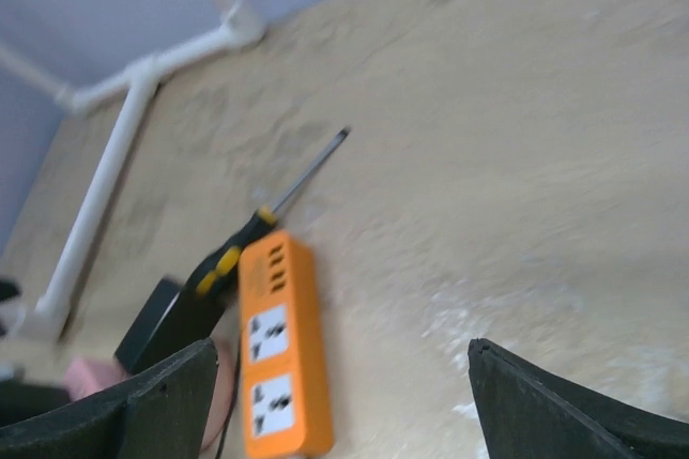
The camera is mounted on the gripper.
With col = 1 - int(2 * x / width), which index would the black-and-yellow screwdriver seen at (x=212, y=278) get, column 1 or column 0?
column 1
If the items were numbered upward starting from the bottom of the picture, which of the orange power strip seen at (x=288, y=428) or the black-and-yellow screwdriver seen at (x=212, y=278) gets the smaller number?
the orange power strip
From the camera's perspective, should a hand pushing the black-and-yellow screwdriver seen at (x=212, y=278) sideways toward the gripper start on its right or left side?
left
